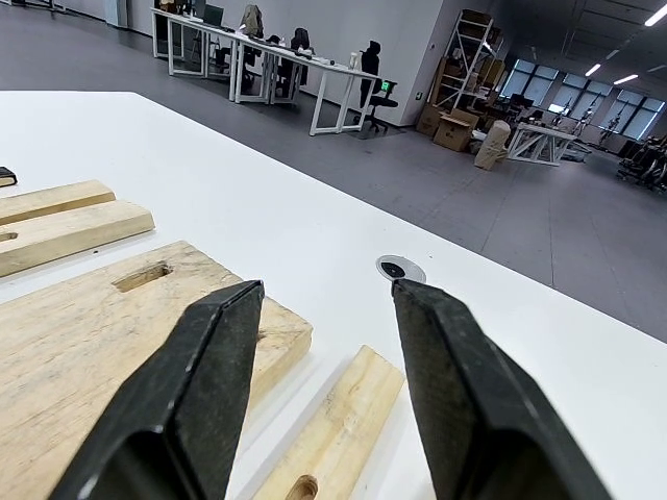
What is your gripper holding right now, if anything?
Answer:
My gripper isn't holding anything; its two black fingers are open.
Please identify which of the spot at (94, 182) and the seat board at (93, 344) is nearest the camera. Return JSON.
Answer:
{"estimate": "seat board at (93, 344)"}
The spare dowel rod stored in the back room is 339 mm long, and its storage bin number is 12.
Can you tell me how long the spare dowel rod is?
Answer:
The spare dowel rod is 339 mm long.
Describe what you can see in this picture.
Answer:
My open black gripper is over a white table with several pale wooden pieces that have slots or holes cut in them, and behind it is an office with desks, chairs, shelves and cardboard boxes on a grey floor.
